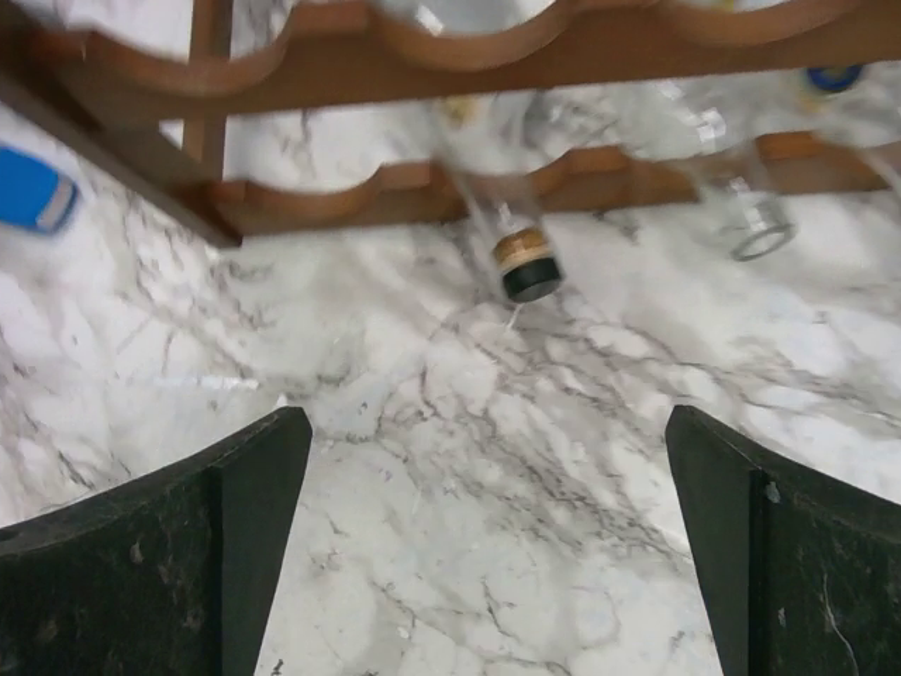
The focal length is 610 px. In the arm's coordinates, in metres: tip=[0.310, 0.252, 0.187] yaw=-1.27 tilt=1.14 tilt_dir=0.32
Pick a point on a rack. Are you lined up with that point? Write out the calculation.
Rack: pixel (87, 85)
Where the gripper would land if it went straight down: (520, 465)
Error right in the image ≈ -0.151 m
Error up in the image ≈ 0.130 m
Image right, in the arm's axes = (cos(yaw), sin(yaw)) = (cos(-1.27), sin(-1.27)) = (0.296, -0.955)
Image up, in the arm's axes = (-sin(yaw), cos(yaw)) = (0.955, 0.296)
Move = error right × image right + error up × image up = -0.151 × (0.296, -0.955) + 0.130 × (0.955, 0.296) = (0.079, 0.183) m
Target = tip + move = (0.310, 0.252) + (0.079, 0.183) = (0.389, 0.435) m
Length of the move = √(0.079² + 0.183²) = 0.199 m
Lined up (within 0.02 m)? 0.199 ≥ 0.02, so no
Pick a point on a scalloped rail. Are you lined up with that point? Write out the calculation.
Scalloped rail: pixel (348, 55)
Where the gripper would land if it went straight down: (520, 465)
Error right in the image ≈ -0.051 m
Error up in the image ≈ 0.130 m
Image right, in the arm's axes = (cos(yaw), sin(yaw)) = (cos(-1.27), sin(-1.27)) = (0.296, -0.955)
Image up, in the arm's axes = (-sin(yaw), cos(yaw)) = (0.955, 0.296)
Move = error right × image right + error up × image up = -0.051 × (0.296, -0.955) + 0.130 × (0.955, 0.296) = (0.109, 0.087) m
Target = tip + move = (0.310, 0.252) + (0.109, 0.087) = (0.419, 0.339) m
Length of the move = √(0.109² + 0.087²) = 0.139 m
Lined up (within 0.02 m)? 0.139 ≥ 0.02, so no
